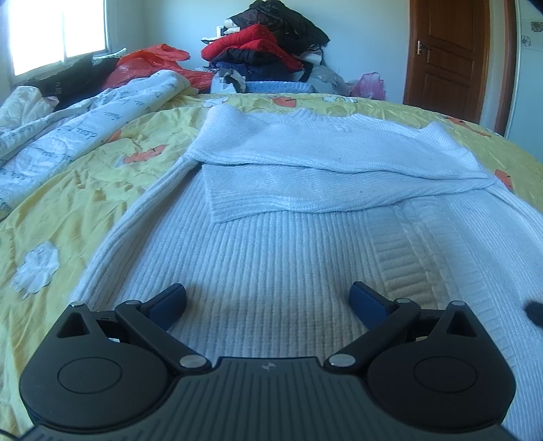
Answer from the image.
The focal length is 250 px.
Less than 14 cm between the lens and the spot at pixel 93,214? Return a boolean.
false
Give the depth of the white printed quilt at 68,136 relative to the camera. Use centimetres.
32.6 cm, roughly.
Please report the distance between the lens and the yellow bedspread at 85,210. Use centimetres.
21.7 cm from the camera.
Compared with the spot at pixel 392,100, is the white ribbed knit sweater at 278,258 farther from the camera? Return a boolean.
false
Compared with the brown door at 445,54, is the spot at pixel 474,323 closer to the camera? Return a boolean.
true
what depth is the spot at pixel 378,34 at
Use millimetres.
Approximately 1619 mm.
